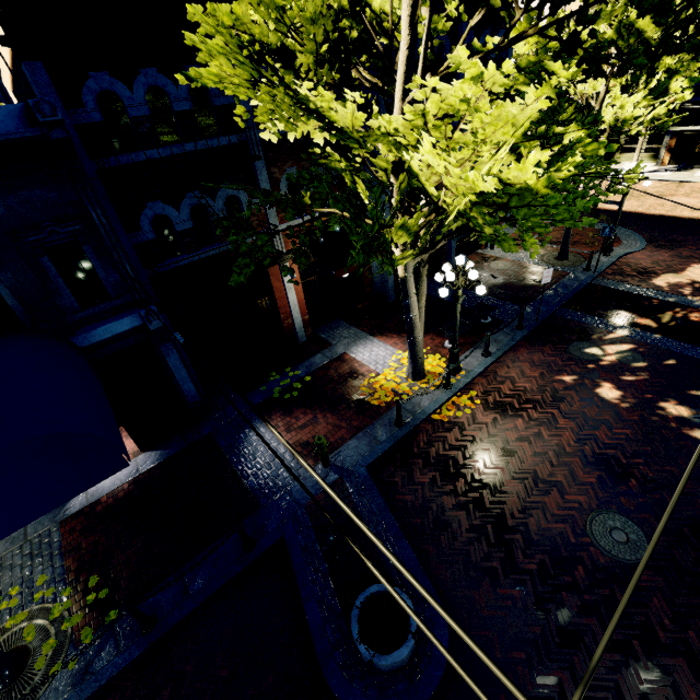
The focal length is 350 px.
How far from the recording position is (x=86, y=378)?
638cm

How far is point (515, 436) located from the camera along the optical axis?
8727 millimetres

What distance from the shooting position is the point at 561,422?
350 inches

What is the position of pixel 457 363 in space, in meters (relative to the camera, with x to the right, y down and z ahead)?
(3.09, 0.39, 10.05)

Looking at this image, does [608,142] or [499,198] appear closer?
[499,198]

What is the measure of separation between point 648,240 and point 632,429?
13.5m

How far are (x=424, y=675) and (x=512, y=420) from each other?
583 cm

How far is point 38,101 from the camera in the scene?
552 cm

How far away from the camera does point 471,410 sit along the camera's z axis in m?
9.59

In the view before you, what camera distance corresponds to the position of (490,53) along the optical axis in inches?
186

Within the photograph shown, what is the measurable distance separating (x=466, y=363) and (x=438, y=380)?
1206 mm

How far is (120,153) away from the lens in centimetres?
793

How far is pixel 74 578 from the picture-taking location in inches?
281

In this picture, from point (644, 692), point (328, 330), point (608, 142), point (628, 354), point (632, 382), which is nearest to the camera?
point (644, 692)

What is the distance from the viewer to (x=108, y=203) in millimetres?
7891

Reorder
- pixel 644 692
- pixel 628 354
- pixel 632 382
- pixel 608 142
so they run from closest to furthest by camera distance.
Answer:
1. pixel 644 692
2. pixel 632 382
3. pixel 628 354
4. pixel 608 142

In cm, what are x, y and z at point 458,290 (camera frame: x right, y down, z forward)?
(282, -154, 905)

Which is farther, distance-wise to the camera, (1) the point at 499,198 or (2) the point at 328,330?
(2) the point at 328,330

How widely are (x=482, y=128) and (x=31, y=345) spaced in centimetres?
845

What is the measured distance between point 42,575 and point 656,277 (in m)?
21.2

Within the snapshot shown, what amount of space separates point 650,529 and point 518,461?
247cm

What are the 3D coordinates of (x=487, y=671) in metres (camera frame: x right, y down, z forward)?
(2.10, 4.92, 5.36)

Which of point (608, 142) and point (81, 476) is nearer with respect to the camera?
point (81, 476)
